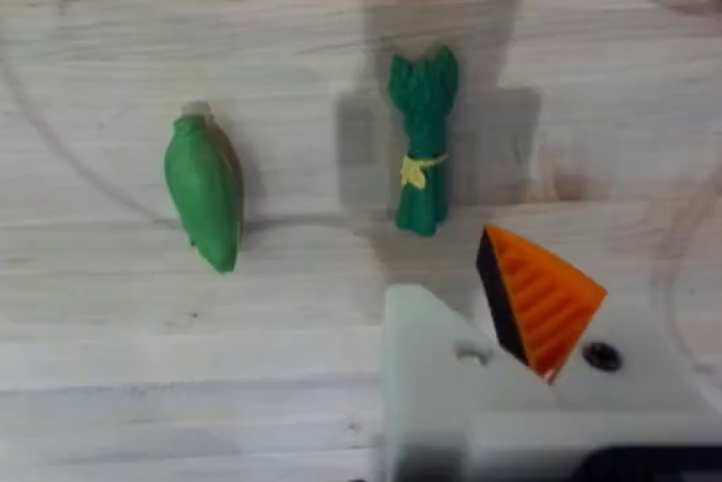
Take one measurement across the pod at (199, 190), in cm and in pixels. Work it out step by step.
Real span ≈ 3.9 cm
Edge pixels: (171, 200), (242, 176)
Apparent span = √((242 − 171)² + (200 − 176)²) = 75 px
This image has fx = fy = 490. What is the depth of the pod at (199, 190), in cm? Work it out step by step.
Depth = focal length × real span ÷ apparent span = 490 × 3.9 ÷ 75 = 25.5 cm
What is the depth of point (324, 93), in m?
0.264
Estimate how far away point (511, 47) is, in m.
0.258
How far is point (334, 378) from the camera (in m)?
0.350
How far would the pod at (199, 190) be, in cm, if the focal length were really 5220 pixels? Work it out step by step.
Depth = focal length × real span ÷ apparent span = 5220 × 3.9 ÷ 75 = 271.4 cm
